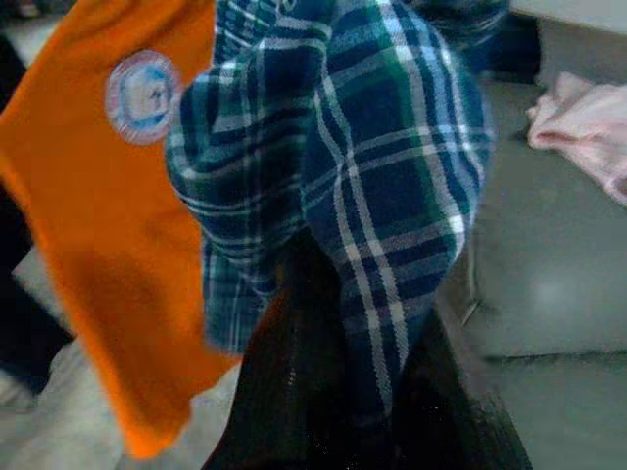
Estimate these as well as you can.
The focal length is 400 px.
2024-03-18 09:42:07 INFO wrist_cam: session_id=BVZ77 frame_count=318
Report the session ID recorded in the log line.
The session ID is BVZ77.

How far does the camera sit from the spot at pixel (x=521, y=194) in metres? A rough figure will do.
About 0.42m

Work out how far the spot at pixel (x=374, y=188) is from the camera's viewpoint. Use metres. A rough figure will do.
About 0.06m

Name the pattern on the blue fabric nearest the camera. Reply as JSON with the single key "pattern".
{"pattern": "plaid"}

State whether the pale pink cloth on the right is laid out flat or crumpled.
The pale pink cloth is crumpled.

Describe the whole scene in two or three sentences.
A dark gripper is close to a bunched piece of blue, green and white plaid fabric that hangs in front of the camera. Behind it on the left is an orange cloth with a round white and blue emblem. On the right, a pale pink cloth lies on a grey surface that looks like a padded seat.

